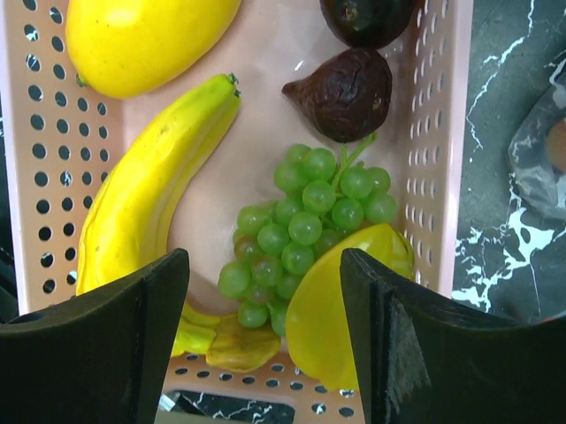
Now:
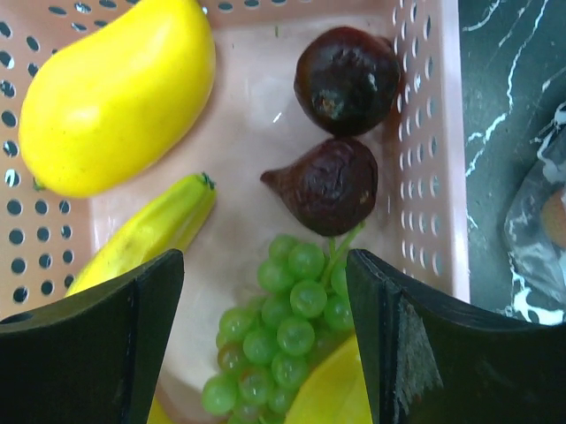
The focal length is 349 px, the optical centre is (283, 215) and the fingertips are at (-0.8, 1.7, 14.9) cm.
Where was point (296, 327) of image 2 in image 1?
[306, 220]
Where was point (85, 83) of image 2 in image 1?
out of view
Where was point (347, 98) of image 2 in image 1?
[368, 6]
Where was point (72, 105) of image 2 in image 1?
[114, 1]
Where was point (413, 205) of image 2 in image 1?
[421, 112]
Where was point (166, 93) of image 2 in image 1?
out of view
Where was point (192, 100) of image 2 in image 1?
[224, 5]
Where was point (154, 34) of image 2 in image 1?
out of view
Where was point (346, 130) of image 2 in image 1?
[365, 40]
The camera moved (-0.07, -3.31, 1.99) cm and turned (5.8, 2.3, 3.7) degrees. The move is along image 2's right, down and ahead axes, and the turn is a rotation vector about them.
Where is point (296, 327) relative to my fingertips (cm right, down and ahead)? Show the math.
Match in image 1: (306, 220)
Lens distortion: small
Without the rotation = (306, 220) rotated by (-5.8, -2.3, -3.7) degrees = (293, 254)
Shift in y = 254 - 327 = -73 px
Pixels from centre = 254 - 215 = 39 px
Depth = (focal length * move down - pixels from centre * move ahead) / shift = (349 * (-3.31) - 39 * 1.99) / (-73) = (-1155.19 - 77.61) / (-73) = -1232.8 / (-73) = 16.9 cm
Right of the camera = (x - centre x) * depth / focal length = (296 - 283) * 16.9 / 349 = 0.6 cm
Down from the camera = (y - centre y) * depth / focal length = (327 - 215) * 16.9 / 349 = 5.4 cm
Offset = (right, down, depth) - fingertips = (0.6, 5.4, 16.9) - (-0.8, 1.7, 14.9) = (1.4, 3.7, 2.0) cm
If I closed now, would that point be between the fingertips? no
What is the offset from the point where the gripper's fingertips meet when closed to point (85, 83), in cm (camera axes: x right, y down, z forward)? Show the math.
Match in image 1: out of view, so can't triangulate
Estimated depth ≈ 15.7 cm
Right of the camera = (x - centre x) * depth / focal length = (85 - 283) * 15.7 / 349 = -8.9 cm
Down from the camera = (y - centre y) * depth / focal length = (83 - 215) * 15.7 / 349 = -5.9 cm
Offset = (right, down, depth) - fingertips = (-8.9, -5.9, 15.7) - (-0.8, 1.7, 14.9) = (-8.1, -7.6, 0.8) cm
If I closed now, would that point be between the fingertips? no
